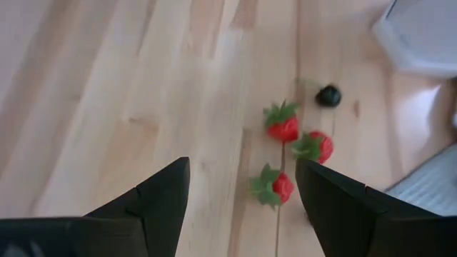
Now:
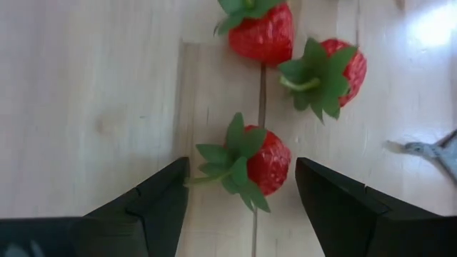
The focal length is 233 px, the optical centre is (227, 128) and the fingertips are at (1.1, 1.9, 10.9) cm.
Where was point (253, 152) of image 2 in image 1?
[274, 180]
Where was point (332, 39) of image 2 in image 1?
[315, 132]
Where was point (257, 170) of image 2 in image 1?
[277, 187]
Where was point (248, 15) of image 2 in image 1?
[277, 121]
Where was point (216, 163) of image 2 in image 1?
[260, 184]
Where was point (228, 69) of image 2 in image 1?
[266, 142]
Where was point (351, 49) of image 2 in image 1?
[324, 137]
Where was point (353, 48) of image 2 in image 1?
[325, 136]
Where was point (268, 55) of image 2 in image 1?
[286, 137]
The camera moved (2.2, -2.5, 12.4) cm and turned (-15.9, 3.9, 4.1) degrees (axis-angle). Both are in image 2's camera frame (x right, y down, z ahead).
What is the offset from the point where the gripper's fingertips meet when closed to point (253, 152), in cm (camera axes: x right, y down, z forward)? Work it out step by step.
In image 1: (274, 180)
Lens distortion: small
Corrected for the turn = (274, 180) rotated by (15.9, -3.9, -4.1) degrees = (258, 111)
Disparity in y = 111 − 152 = -41 px
Pixels from centre = 111 − 128 = -17 px
Depth = (focal length × move down − pixels from centre × move ahead) / disparity = (233 × (-2.5) − (-17) × 12.4) / (-41) = (-582.5 − (-210.8)) / (-41) = -371.7 / (-41) = 9.1 cm
Right of the camera = (x − centre x) × depth / focal length = (253 − 227) × 9.1 / 233 = 1.0 cm
Down from the camera = (y − centre y) × depth / focal length = (152 − 128) × 9.1 / 233 = 0.9 cm
From the fingertips = (right, down, depth) − fingertips = (1.0, 0.9, 9.1) − (1.1, 1.9, 10.9) = (-0.1, -1.0, -1.8) cm
Between the fingers? maybe
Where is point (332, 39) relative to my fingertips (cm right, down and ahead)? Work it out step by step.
In image 1: (315, 132)
Lens distortion: small
Corrected for the turn = (315, 132) rotated by (15.9, -3.9, -4.1) degrees = (298, 61)
Disparity in x = 298 − 332 = -34 px
Pixels from centre = 298 − 227 = 71 px
Depth = (focal length × move right − pixels from centre × move ahead) / disparity = (233 × 2.2 − 71 × 12.4) / (-34) = (512.6 − 880.4) / (-34) = -367.8 / (-34) = 10.8 cm
Right of the camera = (x − centre x) × depth / focal length = (332 − 227) × 10.8 / 233 = 4.9 cm
Down from the camera = (y − centre y) × depth / focal length = (39 − 128) × 10.8 / 233 = -4.1 cm
From the fingertips = (right, down, depth) − fingertips = (4.9, -4.1, 10.8) − (1.1, 1.9, 10.9) = (3.8, -6.0, -0.1) cm
Between the fingers? no
